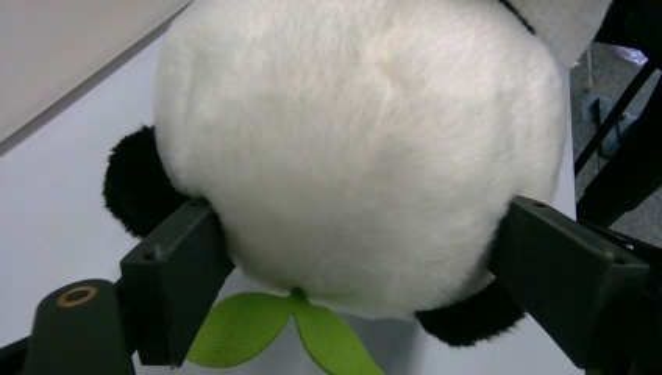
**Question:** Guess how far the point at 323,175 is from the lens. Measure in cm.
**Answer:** 7.4

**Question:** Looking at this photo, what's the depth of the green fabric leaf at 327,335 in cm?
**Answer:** 8.5

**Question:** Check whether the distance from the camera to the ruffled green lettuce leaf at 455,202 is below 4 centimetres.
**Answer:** no ruffled green lettuce leaf in this image

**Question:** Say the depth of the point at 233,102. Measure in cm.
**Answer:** 7.7

